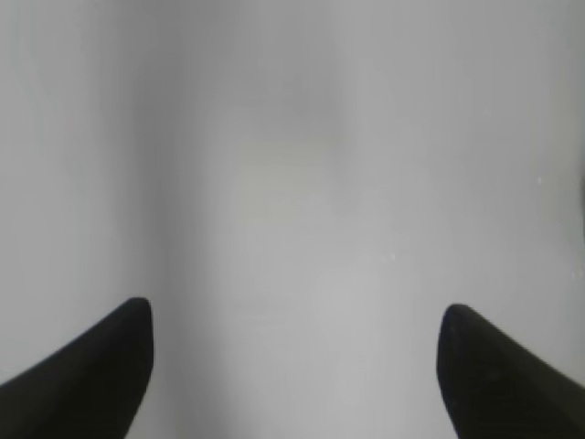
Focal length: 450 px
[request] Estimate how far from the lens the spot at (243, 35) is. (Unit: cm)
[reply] The depth is 32.2 centimeters.
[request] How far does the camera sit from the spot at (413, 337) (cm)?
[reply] It's about 34.0 centimeters away.
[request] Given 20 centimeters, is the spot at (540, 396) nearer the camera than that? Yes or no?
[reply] Yes.
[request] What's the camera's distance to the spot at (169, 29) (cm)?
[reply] That's 32.0 centimeters.
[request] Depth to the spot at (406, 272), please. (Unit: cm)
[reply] About 33.7 centimeters from the camera.
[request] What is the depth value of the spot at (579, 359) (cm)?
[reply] It's 34.4 centimeters away.
